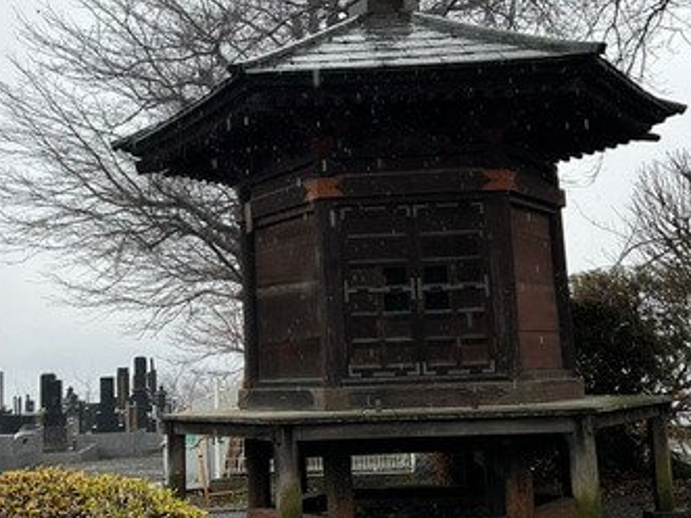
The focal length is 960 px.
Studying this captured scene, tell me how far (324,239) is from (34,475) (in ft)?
11.5

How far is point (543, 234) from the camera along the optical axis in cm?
858

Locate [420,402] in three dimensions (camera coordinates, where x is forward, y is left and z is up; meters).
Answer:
(7.45, -0.56, -1.08)

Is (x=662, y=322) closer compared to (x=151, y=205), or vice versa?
(x=662, y=322)

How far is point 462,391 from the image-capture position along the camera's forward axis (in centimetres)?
749

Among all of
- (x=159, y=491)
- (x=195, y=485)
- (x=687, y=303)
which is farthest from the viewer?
(x=195, y=485)

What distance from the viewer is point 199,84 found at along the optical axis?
57.2 ft

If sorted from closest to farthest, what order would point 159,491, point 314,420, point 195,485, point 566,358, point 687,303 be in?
point 159,491, point 314,420, point 566,358, point 687,303, point 195,485

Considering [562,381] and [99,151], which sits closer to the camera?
[562,381]

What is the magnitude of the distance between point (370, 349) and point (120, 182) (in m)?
11.6

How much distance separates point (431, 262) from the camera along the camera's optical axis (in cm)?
771

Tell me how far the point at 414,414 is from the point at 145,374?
84.0 feet

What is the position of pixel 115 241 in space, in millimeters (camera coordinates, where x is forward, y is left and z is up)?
(18864, 4584, 355)

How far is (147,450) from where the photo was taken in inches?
1085

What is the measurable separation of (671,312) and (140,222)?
34.2 ft

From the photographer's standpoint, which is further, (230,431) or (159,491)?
(230,431)

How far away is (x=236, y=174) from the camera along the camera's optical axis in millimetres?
8903

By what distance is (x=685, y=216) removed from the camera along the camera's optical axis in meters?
12.6

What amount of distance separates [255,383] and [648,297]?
5.83m

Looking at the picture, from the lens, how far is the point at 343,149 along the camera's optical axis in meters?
7.68

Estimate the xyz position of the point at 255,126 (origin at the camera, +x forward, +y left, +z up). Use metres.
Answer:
(7.49, 0.71, 1.05)

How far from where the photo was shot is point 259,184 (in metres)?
8.52

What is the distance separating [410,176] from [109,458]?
21.1 metres
